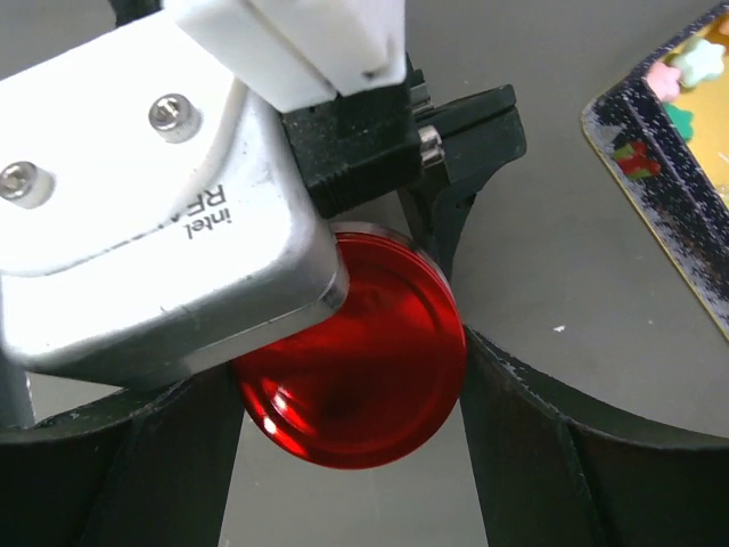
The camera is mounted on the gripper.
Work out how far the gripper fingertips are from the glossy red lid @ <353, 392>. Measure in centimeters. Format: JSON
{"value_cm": 3.0}
